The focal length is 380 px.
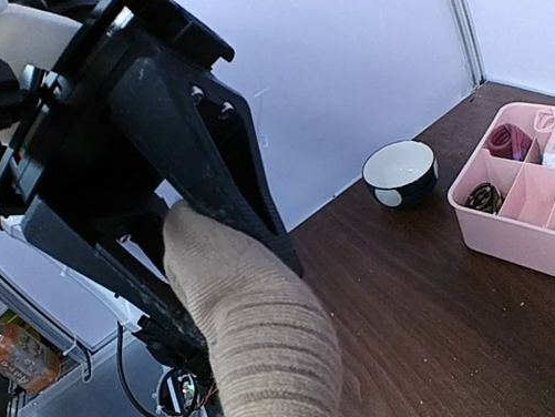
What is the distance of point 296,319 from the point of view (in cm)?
7.9

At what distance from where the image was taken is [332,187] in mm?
723

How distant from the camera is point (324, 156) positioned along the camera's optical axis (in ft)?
2.255

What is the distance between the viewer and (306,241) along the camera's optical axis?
1.966 ft

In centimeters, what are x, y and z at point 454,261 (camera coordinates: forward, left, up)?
(43.5, -22.3, -6.5)

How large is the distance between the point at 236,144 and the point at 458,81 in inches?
31.04

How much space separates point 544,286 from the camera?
1.126 ft

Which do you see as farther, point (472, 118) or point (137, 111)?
point (472, 118)

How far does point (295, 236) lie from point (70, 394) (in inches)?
20.12

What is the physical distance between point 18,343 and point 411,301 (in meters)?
0.682

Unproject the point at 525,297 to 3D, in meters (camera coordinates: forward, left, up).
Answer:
(0.348, -0.277, -0.097)

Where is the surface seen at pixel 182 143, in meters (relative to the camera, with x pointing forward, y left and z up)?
(0.096, 0.025, 0.017)

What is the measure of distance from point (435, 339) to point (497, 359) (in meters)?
0.075

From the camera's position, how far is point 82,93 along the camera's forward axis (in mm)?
97

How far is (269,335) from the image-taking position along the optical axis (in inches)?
2.94

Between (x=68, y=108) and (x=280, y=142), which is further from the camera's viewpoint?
(x=280, y=142)

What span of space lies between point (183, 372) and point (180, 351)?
0.138 m

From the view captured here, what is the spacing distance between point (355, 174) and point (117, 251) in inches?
25.82

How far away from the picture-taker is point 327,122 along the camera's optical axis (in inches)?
26.04

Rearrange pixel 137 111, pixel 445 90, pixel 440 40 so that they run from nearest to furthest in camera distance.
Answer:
pixel 137 111 → pixel 440 40 → pixel 445 90

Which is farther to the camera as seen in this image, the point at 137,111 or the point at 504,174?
the point at 504,174

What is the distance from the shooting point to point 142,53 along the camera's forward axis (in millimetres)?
91

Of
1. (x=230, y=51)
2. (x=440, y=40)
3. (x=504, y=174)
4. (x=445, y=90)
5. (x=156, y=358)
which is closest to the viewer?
(x=230, y=51)
